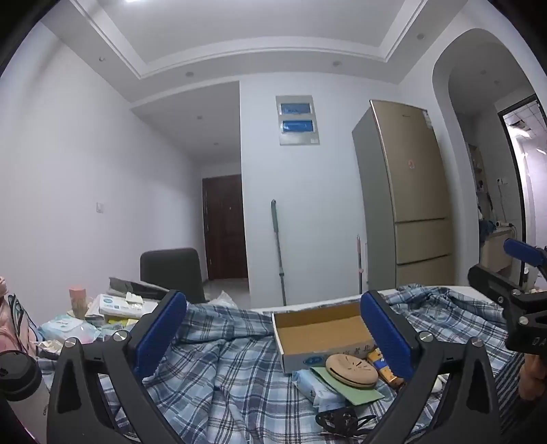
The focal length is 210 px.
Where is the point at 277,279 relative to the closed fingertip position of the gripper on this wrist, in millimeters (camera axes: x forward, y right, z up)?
(1416, 34, -330)

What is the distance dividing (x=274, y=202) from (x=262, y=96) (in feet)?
3.219

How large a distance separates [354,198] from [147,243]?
7.269 feet

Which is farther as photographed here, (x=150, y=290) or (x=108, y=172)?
(x=108, y=172)

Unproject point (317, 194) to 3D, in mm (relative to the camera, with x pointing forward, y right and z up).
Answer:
(1566, 337, 275)

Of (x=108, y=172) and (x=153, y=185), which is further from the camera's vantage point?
(x=153, y=185)

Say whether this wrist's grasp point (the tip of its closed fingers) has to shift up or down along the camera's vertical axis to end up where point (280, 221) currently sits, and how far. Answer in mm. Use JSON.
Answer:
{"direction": "up", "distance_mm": 104}

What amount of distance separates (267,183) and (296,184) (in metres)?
0.224

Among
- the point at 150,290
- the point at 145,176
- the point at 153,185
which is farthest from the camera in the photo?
the point at 153,185

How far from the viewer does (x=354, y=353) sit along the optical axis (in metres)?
0.276

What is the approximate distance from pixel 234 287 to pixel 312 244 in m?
2.546

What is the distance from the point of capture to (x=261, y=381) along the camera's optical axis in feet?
0.833

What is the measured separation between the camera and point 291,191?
1.571 metres

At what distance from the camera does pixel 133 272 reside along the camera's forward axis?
179.9cm

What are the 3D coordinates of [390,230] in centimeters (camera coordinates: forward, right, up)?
(114.5, 71.5, 0.3)

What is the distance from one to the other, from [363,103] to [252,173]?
1.241 meters

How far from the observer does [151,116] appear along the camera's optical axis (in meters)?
1.936

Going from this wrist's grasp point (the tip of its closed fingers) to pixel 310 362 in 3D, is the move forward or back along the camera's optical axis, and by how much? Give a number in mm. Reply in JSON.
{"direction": "forward", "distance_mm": 140}

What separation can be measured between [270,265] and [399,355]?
59.22 inches

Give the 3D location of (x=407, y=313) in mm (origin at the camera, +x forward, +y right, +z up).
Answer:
(395, 316, -196)

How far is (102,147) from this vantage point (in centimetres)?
129.4

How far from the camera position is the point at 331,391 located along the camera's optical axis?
0.190m

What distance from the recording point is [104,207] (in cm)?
140.6

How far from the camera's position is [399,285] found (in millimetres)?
1063

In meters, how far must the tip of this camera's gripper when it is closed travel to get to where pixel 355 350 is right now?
0.251

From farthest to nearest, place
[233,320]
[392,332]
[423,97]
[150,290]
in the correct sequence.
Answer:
1. [423,97]
2. [150,290]
3. [233,320]
4. [392,332]

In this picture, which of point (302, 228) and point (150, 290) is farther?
point (302, 228)
